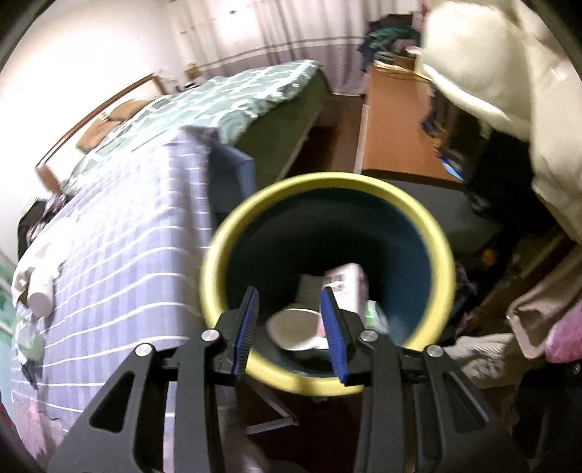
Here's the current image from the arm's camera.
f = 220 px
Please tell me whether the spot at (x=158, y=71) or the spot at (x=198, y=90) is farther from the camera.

The spot at (x=158, y=71).

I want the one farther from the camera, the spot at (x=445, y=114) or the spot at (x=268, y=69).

The spot at (x=268, y=69).

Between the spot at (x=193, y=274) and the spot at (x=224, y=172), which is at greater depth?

The spot at (x=224, y=172).

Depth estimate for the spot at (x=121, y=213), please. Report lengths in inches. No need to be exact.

10 inches.

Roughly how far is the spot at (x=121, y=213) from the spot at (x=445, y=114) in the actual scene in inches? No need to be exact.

26 inches.

